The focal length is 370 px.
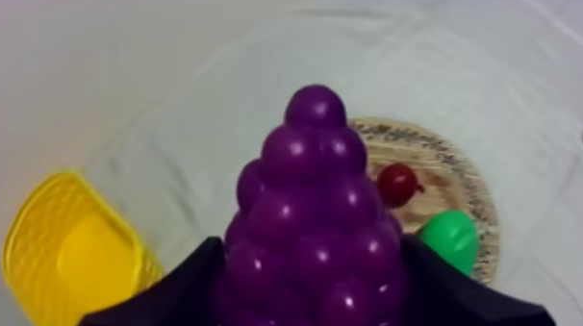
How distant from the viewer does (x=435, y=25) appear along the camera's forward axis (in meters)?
0.599

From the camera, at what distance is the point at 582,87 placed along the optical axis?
1.678 ft

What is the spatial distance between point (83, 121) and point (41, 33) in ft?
0.553

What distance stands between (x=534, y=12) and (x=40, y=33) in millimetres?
854

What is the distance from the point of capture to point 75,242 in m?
0.503

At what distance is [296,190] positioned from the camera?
0.114 m

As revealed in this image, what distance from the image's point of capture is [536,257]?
1.351 ft

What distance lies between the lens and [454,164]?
47.5 centimetres

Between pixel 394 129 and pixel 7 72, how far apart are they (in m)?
0.537

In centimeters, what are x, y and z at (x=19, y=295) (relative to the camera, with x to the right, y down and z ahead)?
(-36.1, 17.2, 37.1)

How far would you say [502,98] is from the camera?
521 mm

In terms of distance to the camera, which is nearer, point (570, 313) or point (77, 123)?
point (570, 313)

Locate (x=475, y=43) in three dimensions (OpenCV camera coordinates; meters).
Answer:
(0.322, -0.212, 0.573)

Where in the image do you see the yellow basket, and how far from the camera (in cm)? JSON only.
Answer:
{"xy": [67, 254], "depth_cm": 49.6}

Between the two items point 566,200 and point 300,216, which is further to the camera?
point 566,200

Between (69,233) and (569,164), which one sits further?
(69,233)

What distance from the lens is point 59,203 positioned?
0.470m

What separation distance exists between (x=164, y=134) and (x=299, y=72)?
9.38 inches
